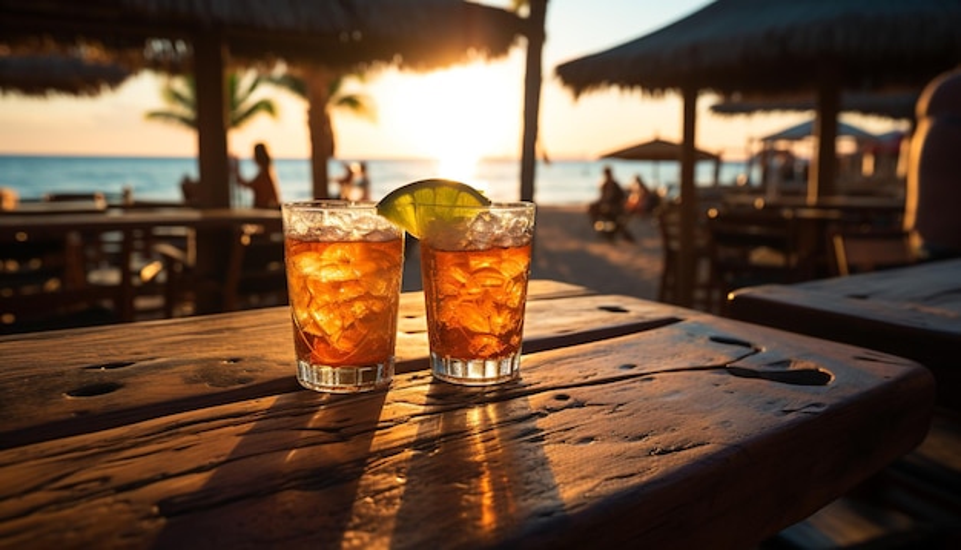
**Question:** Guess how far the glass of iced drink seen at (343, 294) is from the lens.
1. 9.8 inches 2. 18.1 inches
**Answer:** 2. 18.1 inches

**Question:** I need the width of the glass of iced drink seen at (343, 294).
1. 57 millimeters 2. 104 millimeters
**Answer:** 1. 57 millimeters

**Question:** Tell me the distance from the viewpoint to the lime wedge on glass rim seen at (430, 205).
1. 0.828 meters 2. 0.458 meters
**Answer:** 2. 0.458 meters

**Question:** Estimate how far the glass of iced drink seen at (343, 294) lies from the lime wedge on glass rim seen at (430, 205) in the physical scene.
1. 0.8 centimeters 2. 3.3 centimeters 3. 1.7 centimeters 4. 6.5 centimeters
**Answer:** 4. 6.5 centimeters

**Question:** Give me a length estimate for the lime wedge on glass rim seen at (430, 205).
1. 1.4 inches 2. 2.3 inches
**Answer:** 2. 2.3 inches

